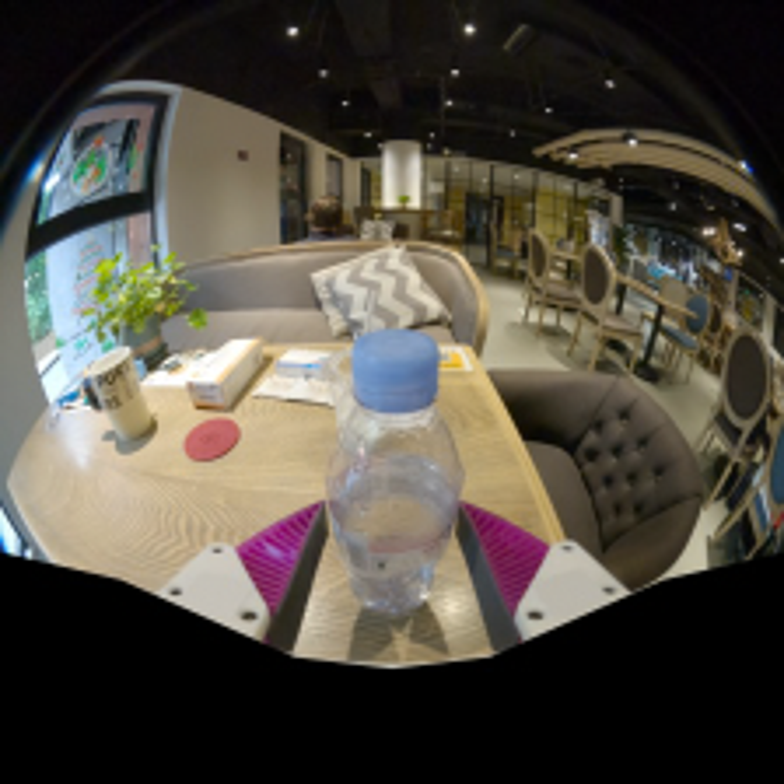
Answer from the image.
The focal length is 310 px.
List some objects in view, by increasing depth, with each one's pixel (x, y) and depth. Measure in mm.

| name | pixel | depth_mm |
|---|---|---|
| red round coaster | [211, 439] | 367 |
| white tissue box | [229, 369] | 433 |
| white tissue box | [295, 362] | 510 |
| brown tufted armchair | [617, 470] | 538 |
| gray zigzag pillow | [383, 292] | 1191 |
| gray sofa | [264, 292] | 1448 |
| wooden dining chair | [596, 267] | 1682 |
| wooden dining chair | [544, 288] | 2453 |
| gray zigzag pillow | [372, 229] | 3428 |
| green potted plant | [621, 239] | 4295 |

